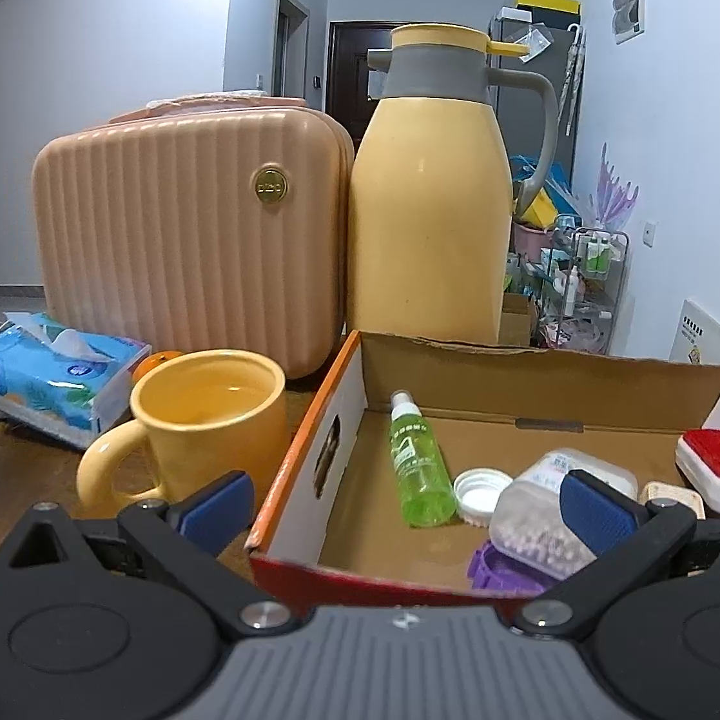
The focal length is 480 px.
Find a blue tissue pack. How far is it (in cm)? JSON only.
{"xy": [59, 387], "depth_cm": 28.0}
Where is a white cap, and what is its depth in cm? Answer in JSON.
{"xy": [481, 494], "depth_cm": 28.5}
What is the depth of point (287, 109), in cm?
31.9
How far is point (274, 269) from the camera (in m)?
0.362
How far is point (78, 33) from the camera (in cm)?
193.6
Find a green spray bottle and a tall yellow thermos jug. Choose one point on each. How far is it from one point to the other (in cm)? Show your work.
Green spray bottle: pixel (420, 468), depth ≈ 28.1 cm
Tall yellow thermos jug: pixel (430, 236), depth ≈ 35.5 cm
Difference in the image plane ≈ 15.7 cm
Depth difference = 35.5 - 28.1 = 7.4 cm
Total distance = √(difference in the image plane² + depth difference²) = √(15.7² + 7.4²) = 17.4 cm
